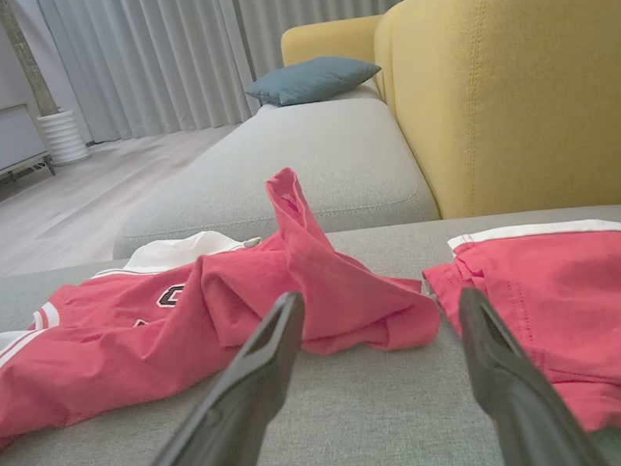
what depth is the spot at pixel (209, 5) at
Round it.
Approximately 138 inches
Relative to the camera, is the jersey near (188, 326) nearer than the blue cushion near (314, 79)? (yes/no)
Yes
Tell me the distance between the camera and the point near (601, 326). Round it.
Approximately 7 inches
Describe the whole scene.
Red clothing with white trim lies on the grey seat of a sofa that has a yellow back, and a blue cushion rests farther along the seat. Behind it are a pale wood-look floor, grey curtains and a white ribbed pot. Two dark gripper fingers reach in from the bottom of the view.
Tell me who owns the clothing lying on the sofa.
I can't tell from the photo who owns it.
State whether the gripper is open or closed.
It is open.
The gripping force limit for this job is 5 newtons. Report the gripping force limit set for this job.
The gripping force limit is 5 newtons.
